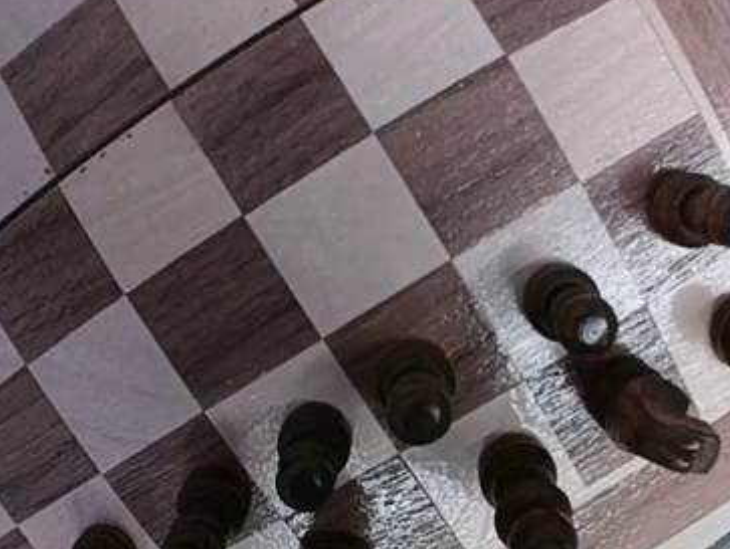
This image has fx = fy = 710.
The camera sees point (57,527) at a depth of 15.3 cm.
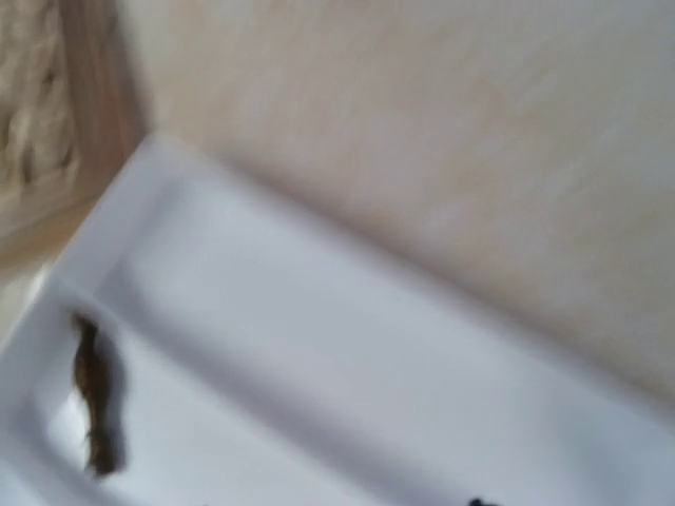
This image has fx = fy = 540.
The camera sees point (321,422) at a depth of 22.3 cm.
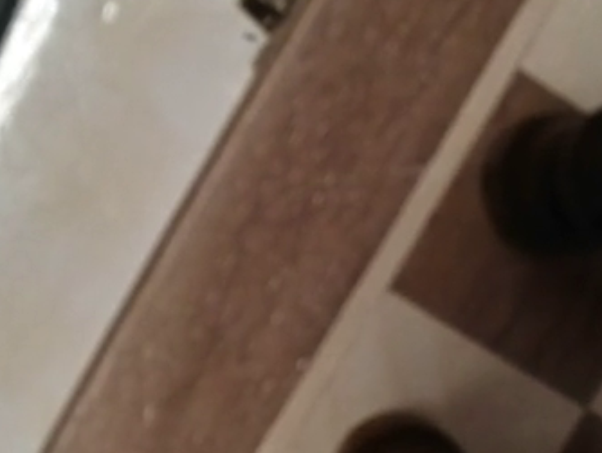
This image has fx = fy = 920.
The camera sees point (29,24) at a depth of 12.6 cm.
